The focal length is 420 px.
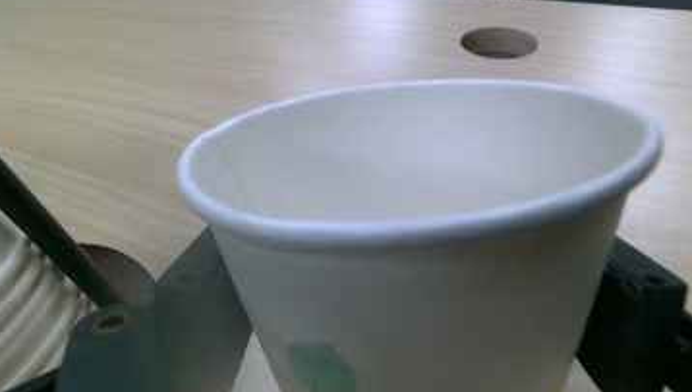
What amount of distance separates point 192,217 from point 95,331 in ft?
0.40

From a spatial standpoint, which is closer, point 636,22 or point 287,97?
point 287,97

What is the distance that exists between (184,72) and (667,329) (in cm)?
28.7

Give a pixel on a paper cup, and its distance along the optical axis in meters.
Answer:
[418, 296], 0.048 meters

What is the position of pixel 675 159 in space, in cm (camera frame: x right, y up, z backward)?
(14.6, 1.6, -18.0)

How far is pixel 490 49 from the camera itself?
293 mm

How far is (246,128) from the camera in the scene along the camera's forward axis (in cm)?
8.6

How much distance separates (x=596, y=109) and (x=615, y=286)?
0.03 meters

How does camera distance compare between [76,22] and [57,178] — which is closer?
[57,178]

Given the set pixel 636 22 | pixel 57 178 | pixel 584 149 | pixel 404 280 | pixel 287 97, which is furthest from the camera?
pixel 636 22

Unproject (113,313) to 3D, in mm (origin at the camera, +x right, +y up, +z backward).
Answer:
(-36, -18, -65)

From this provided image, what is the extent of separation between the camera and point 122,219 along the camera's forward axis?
185 mm

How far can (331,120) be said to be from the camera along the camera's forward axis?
0.310 ft

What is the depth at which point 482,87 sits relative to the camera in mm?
88

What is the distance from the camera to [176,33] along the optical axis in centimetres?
33.1

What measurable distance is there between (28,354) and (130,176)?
0.12 m

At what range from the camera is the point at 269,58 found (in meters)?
0.28

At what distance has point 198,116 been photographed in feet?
0.79
